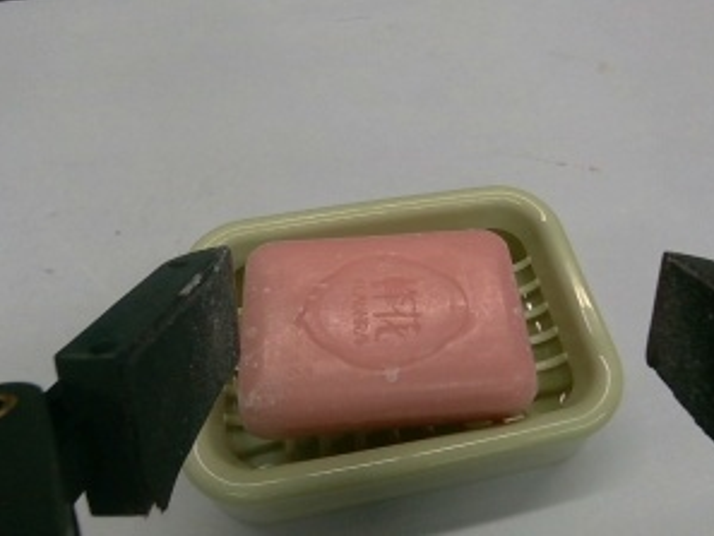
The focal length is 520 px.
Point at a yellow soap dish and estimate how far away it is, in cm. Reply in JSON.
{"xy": [272, 481], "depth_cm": 12.8}
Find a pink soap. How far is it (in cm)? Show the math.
Position in the image: (383, 328)
Opposite edges: (377, 235), (389, 427)
Size in the image = sqrt((389 - 377)^2 + (427 - 235)^2) = 192 px
True size: about 5.2 cm
Distance = focal length * true size / size in the image = 520 * 5.2 / 192 = 14.1 cm
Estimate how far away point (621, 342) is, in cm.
18.5
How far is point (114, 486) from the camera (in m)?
0.066
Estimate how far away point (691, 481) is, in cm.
16.1
